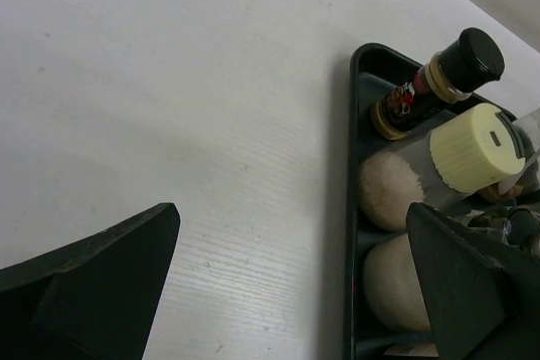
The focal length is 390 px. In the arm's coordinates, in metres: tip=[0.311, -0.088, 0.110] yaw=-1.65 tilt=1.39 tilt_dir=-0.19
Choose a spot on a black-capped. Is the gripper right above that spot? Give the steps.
Black-capped: pixel (479, 55)
Spot straight below the gripper: (207, 266)
Offset right in the picture ≈ 0.132 m
Offset up in the picture ≈ 0.131 m
Picture right, in the arm's axes = (cos(yaw), sin(yaw)) = (cos(-1.65), sin(-1.65)) = (-0.079, -0.997)
Picture up, in the arm's axes = (-sin(yaw), cos(yaw)) = (0.997, -0.079)
Move = offset right × picture right + offset up × picture up = 0.132 × (-0.079, -0.997) + 0.131 × (0.997, -0.079) = (0.120, -0.142) m
Target = tip + move = (0.311, -0.088) + (0.120, -0.142) = (0.431, -0.230) m
Distance to move = √(0.120² + (-0.142)²) = 0.186 m
Lined up (within 0.02 m)? 0.186 ≥ 0.02, so no
